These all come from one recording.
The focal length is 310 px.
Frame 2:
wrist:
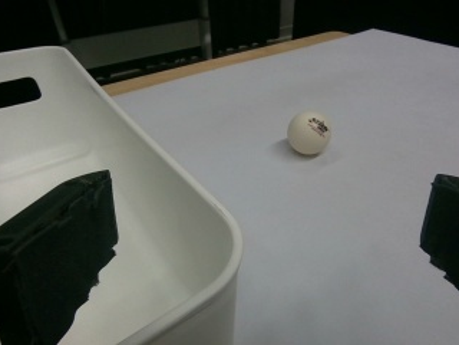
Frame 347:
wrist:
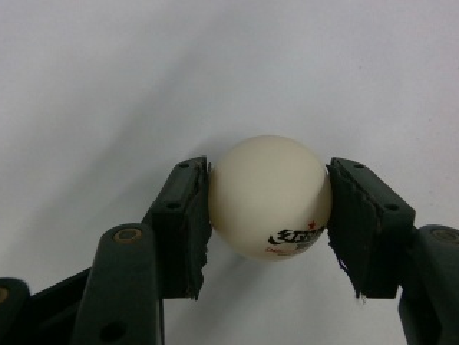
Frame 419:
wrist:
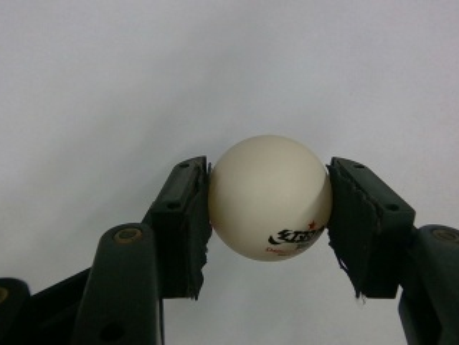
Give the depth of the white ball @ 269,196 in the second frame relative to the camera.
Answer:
About 7.6 centimeters.
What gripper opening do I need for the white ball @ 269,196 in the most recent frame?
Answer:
Around 3.3 centimeters across.
